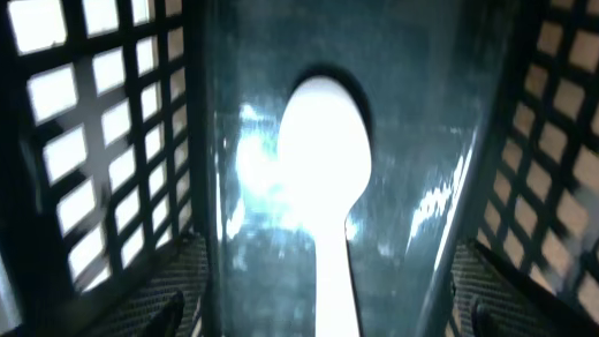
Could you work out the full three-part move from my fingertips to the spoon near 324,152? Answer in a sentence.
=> I can touch the spoon near 324,152 with my fingertips by moving 1mm left, 10mm up and 42mm forward.
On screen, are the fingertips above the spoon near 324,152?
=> No.
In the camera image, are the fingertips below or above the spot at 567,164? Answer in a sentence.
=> The fingertips appear below the spot at 567,164 in the camera image.
